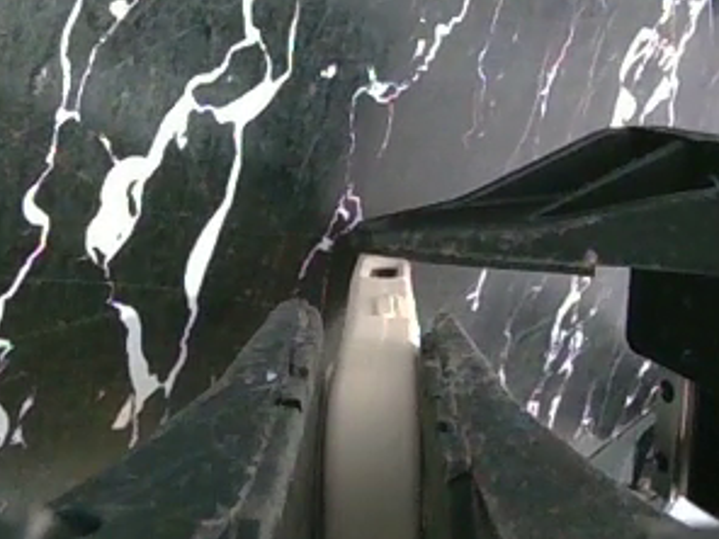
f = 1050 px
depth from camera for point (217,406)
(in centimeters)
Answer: Its depth is about 10.4 cm.
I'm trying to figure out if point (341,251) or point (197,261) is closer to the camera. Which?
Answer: The closer one is point (197,261).
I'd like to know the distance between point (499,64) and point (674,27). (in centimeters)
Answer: Approximately 11.8 cm.
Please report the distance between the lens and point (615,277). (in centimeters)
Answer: 43.3 cm, roughly.
